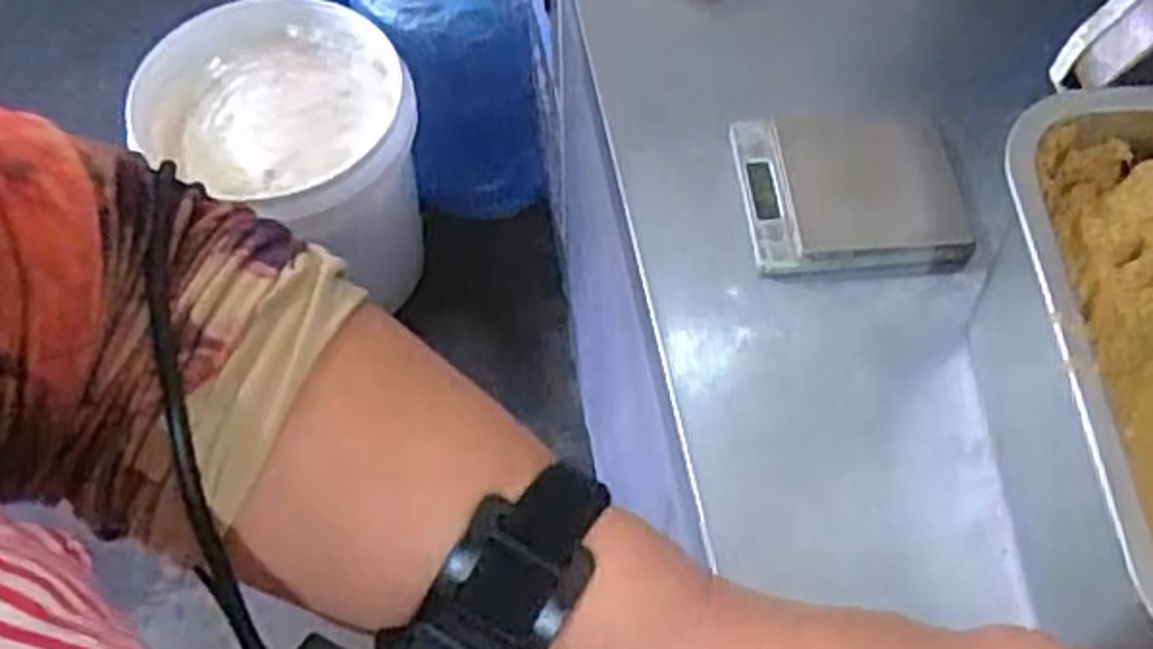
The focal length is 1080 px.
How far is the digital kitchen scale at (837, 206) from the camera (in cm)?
63.1
